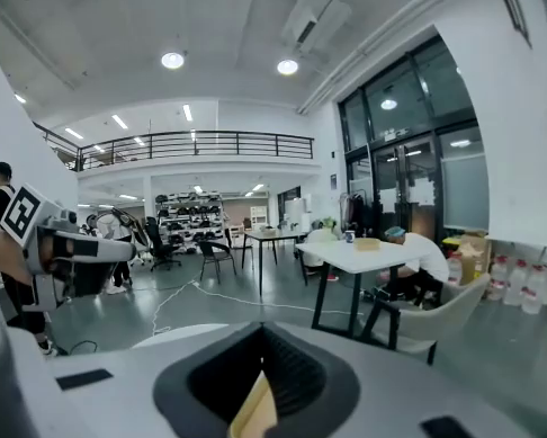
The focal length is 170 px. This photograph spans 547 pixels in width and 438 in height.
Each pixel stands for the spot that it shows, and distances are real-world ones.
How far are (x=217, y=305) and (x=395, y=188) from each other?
4156 mm

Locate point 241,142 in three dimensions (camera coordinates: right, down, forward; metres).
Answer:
(-0.984, -2.421, 5.113)

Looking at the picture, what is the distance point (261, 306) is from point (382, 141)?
4.33m

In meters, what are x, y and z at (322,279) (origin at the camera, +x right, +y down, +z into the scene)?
(0.377, 0.458, 1.221)

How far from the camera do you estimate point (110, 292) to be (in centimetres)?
178.9

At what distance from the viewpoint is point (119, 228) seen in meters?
2.19

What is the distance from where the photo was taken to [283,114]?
5.63 metres

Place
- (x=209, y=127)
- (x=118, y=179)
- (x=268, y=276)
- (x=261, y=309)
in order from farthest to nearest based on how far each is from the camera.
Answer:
(x=209, y=127), (x=118, y=179), (x=268, y=276), (x=261, y=309)

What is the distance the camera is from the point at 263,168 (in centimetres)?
504.1

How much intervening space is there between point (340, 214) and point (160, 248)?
464.8cm

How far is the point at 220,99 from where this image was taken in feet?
15.42

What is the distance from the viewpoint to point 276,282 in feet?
7.90

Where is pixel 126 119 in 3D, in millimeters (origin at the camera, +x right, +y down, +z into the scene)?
(-5915, -4258, 5155)

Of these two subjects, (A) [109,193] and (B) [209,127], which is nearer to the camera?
(A) [109,193]

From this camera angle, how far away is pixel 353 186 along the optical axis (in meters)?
4.62

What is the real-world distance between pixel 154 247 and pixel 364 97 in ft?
20.80

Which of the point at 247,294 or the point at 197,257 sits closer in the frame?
the point at 247,294

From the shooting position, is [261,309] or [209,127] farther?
[209,127]

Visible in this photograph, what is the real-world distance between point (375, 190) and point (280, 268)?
3.05 meters

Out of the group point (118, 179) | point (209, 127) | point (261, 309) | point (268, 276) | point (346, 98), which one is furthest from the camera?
point (209, 127)

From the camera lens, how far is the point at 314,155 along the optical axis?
5825 millimetres

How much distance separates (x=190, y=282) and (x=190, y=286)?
197 millimetres

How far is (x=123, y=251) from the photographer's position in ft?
0.56
